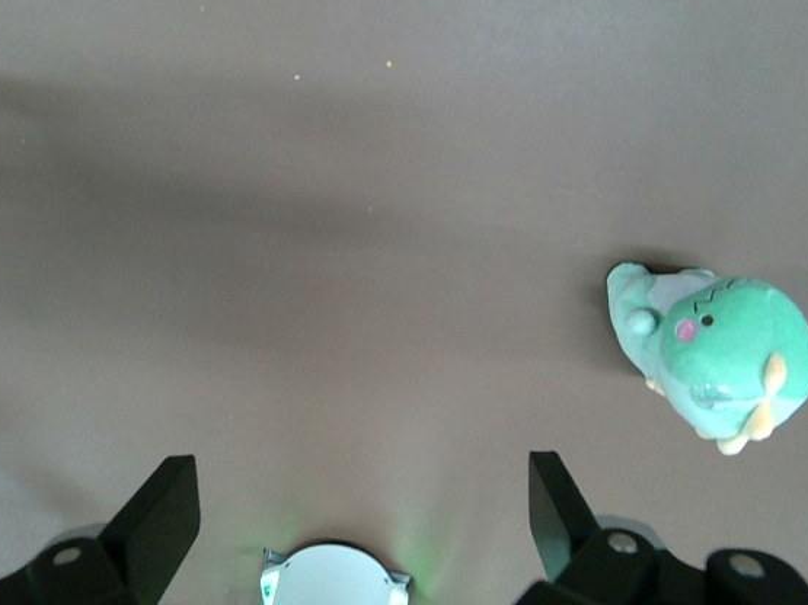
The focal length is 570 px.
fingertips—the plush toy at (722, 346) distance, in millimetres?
330
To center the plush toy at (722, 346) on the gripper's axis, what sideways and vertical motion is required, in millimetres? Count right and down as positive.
(239, 29)
